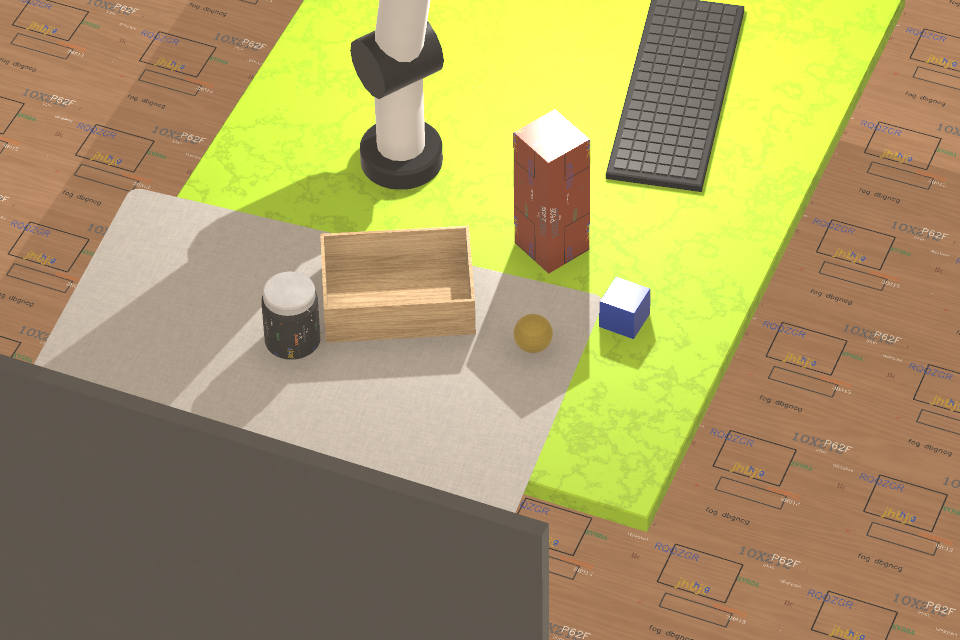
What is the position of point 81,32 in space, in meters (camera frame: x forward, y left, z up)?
(6.191, 0.658, 0.475)

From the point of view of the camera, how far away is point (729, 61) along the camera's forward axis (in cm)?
513.8

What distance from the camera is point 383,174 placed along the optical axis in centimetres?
498.3

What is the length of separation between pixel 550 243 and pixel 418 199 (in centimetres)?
22.8

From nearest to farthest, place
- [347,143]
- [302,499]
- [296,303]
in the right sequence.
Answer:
[302,499] → [296,303] → [347,143]

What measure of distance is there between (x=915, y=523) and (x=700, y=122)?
2.531ft

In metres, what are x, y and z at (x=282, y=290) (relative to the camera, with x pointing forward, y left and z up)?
(4.747, 0.250, 0.037)

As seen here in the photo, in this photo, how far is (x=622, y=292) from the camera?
4803mm

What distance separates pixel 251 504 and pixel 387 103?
82.8 cm

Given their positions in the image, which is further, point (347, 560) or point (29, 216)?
point (29, 216)

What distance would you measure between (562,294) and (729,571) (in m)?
0.71

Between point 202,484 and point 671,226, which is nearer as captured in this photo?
point 202,484

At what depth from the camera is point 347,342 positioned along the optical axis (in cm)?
481.9

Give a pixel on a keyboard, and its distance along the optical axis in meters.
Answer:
(675, 94), 5.097 meters

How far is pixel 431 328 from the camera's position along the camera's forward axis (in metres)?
4.81

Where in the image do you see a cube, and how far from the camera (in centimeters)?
[624,307], 478.6 centimeters

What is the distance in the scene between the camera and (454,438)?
4707 mm

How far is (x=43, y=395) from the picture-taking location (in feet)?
14.03

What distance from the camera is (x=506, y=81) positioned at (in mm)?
5139
